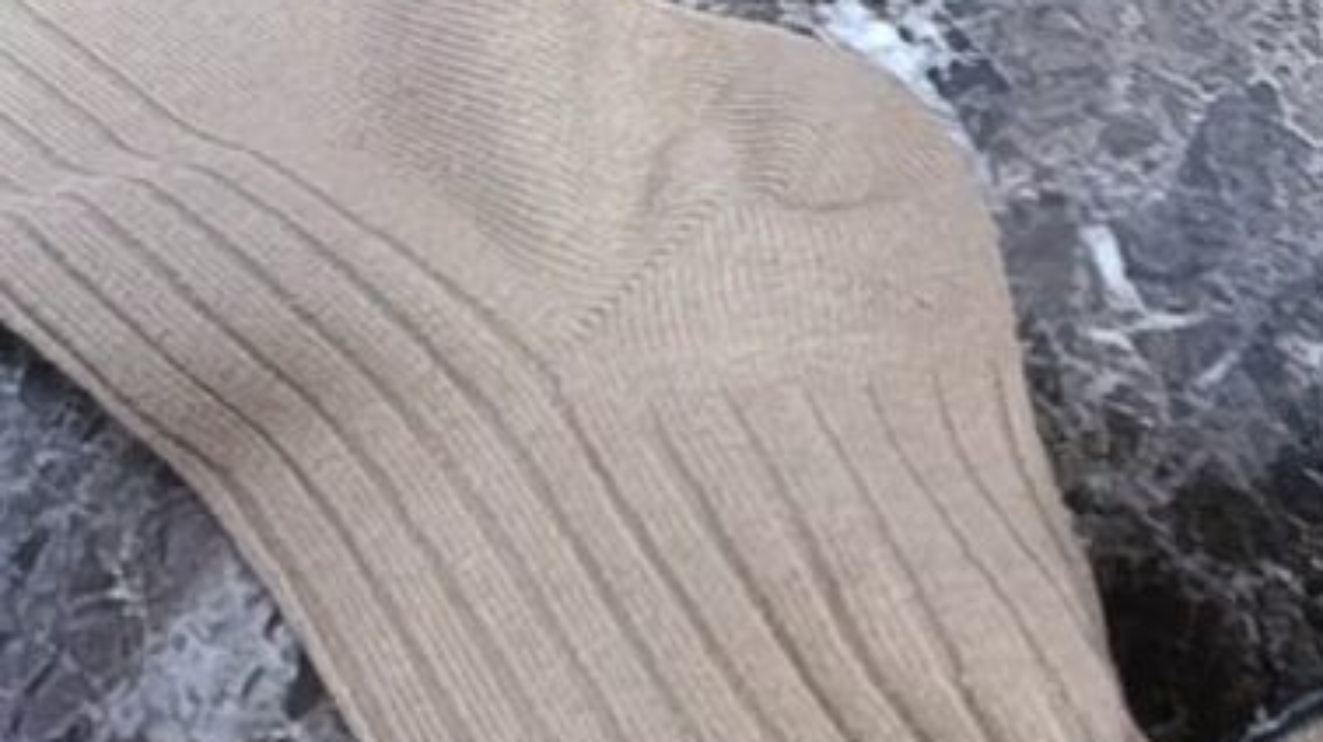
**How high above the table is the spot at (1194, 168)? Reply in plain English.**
The spot at (1194, 168) is 0 mm above the table.

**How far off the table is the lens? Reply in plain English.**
The lens's height over the table is 112 mm.

